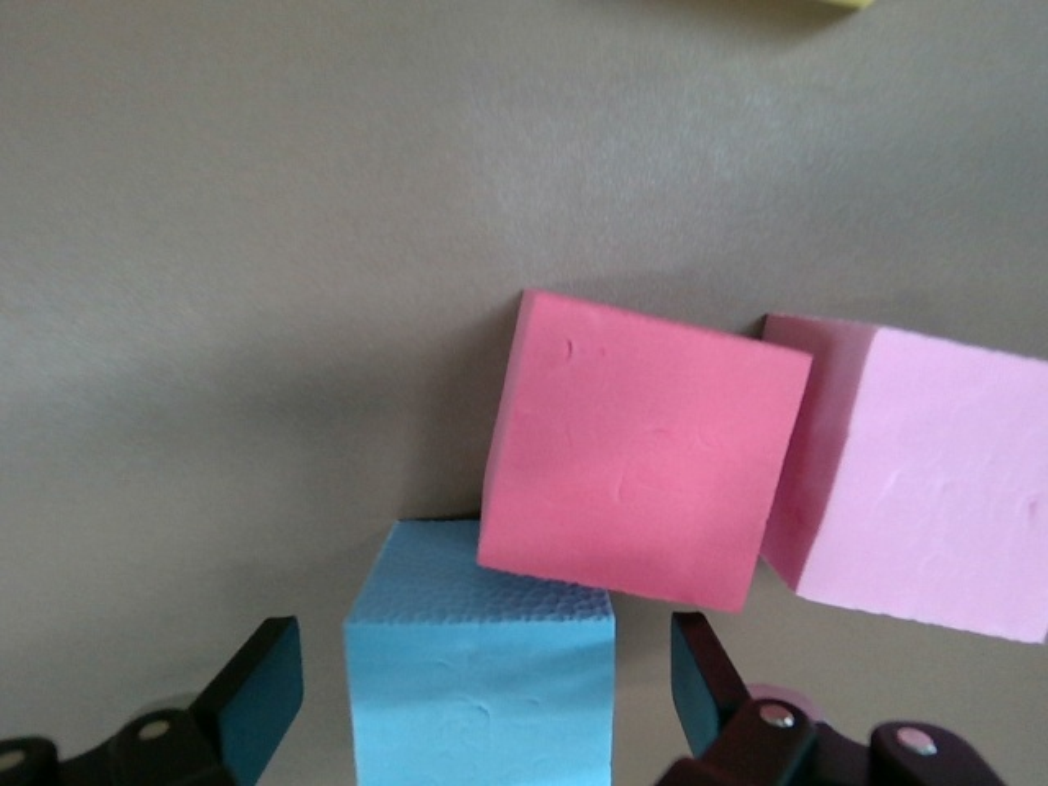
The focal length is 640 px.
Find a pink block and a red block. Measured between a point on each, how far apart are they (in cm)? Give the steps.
Pink block: at (917, 475), depth ≈ 13.3 cm
Red block: at (639, 447), depth ≈ 13.0 cm
Offset across the image ≈ 6.0 cm
Depth offset = 13.3 − 13.0 = 0.3 cm
Distance = √(offset across the image² + depth offset²) = √(6.0² + 0.3²) = 6.0 cm
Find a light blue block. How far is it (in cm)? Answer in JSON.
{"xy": [478, 678], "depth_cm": 13.6}
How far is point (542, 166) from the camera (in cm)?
17.5
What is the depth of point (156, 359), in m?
0.18
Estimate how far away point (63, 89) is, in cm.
16.8
